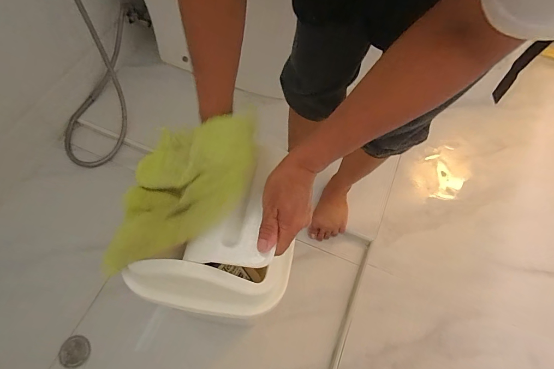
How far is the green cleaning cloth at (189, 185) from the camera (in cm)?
42.7
